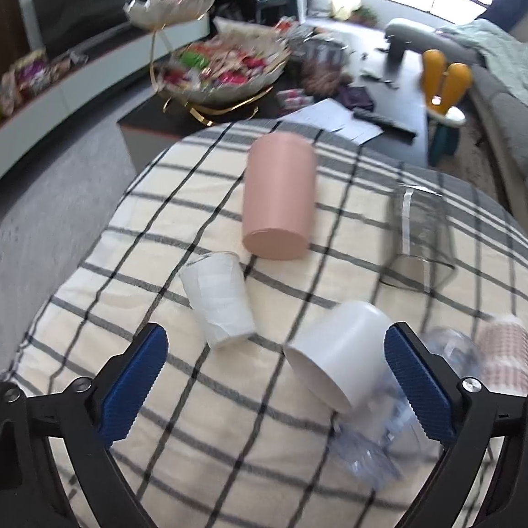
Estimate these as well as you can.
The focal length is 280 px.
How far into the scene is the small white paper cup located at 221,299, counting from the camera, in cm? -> About 19.7 cm.
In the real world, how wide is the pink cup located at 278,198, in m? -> About 0.064 m.
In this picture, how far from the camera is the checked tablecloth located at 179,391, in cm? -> About 19.6 cm.
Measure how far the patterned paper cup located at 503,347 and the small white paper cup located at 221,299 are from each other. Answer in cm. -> About 23.8 cm.
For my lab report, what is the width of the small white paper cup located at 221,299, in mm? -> About 44 mm.
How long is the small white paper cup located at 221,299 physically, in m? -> About 0.068 m.
